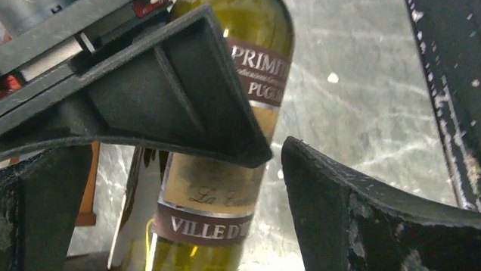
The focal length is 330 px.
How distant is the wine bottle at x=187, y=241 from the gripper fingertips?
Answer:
4.8 cm.
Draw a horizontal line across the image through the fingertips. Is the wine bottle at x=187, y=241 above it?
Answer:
No.
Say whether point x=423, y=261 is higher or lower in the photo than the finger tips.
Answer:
Lower.
